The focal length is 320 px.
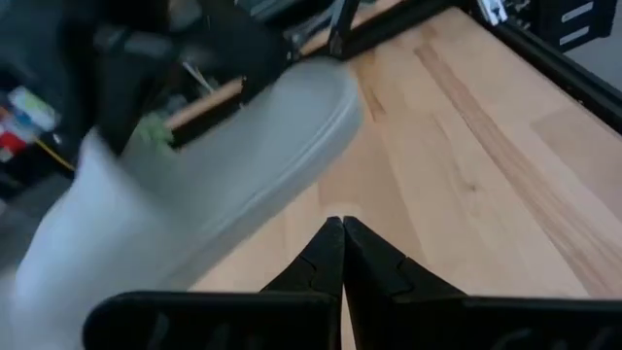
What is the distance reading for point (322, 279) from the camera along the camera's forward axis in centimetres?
6.3

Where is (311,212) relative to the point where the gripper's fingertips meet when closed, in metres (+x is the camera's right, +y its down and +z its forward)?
(-0.013, 0.022, 0.275)

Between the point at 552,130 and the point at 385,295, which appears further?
the point at 552,130

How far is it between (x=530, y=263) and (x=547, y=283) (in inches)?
0.68

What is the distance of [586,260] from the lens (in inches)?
8.81

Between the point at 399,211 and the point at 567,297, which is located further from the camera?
the point at 399,211

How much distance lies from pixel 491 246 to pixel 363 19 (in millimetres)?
523

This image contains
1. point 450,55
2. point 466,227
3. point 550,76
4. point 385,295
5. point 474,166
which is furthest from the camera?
point 450,55

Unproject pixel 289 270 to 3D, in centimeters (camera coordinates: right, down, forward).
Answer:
(-0.5, 2.0, 6.7)

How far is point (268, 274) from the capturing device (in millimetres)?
353

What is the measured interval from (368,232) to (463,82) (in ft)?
1.28

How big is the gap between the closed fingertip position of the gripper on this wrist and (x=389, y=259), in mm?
37

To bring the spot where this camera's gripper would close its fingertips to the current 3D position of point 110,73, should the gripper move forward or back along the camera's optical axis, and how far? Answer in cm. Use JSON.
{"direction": "forward", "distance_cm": 5.5}

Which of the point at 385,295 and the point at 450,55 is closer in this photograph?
the point at 385,295

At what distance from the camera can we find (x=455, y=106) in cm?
38.8

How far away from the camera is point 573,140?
28.8cm

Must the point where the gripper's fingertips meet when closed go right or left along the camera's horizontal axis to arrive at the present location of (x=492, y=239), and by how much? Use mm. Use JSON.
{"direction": "right", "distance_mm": 141}

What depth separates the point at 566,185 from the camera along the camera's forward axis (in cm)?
26.5

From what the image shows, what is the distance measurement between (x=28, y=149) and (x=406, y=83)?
8.638 feet

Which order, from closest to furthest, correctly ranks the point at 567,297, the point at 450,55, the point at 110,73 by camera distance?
the point at 110,73, the point at 567,297, the point at 450,55

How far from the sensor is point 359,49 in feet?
1.89

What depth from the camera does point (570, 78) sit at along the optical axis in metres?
0.33

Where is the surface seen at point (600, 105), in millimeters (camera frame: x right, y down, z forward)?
(270, -69, 293)

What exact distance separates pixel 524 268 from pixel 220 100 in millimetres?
659

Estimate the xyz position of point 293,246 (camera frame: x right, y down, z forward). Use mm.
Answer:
(-24, 78, 364)

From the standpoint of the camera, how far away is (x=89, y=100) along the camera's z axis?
0.556ft

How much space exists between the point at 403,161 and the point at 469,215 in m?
0.10
